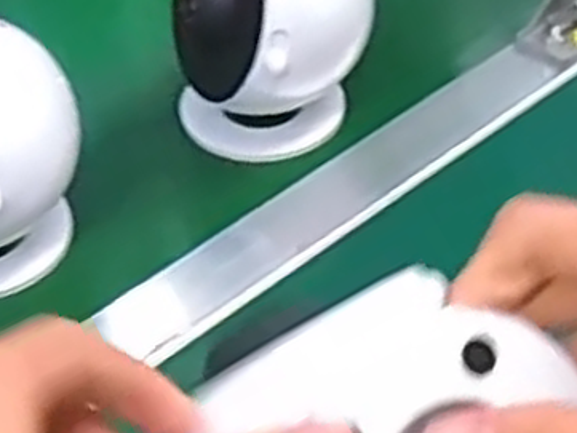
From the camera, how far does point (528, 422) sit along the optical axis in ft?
0.862

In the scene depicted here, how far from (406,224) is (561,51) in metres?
0.170

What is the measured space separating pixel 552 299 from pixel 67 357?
0.391 feet

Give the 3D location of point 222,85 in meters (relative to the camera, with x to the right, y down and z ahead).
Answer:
(-0.032, -0.065, 0.539)

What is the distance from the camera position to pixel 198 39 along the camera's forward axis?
0.552m

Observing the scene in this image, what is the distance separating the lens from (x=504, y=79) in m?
0.643

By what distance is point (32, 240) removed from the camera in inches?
20.40

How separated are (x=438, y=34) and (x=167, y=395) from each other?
1748 millimetres

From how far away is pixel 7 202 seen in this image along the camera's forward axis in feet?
1.469

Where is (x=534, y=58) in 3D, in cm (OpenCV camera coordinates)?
(13.4, -8.8, 63.2)

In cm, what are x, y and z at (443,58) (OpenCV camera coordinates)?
(26.7, -27.9, 197.9)

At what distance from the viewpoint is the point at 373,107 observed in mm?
1986

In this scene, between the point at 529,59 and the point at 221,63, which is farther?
the point at 529,59

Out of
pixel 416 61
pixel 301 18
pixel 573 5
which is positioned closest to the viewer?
pixel 301 18

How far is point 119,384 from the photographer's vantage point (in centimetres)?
26.1

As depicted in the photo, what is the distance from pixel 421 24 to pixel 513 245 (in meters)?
1.726

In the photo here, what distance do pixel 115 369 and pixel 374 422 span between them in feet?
0.202

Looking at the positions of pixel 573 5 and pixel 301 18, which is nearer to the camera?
pixel 301 18

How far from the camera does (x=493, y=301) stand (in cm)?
27.2

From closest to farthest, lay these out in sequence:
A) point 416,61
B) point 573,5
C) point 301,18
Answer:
point 301,18, point 573,5, point 416,61

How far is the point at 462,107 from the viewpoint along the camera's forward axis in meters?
0.649

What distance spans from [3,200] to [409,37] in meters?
1.590
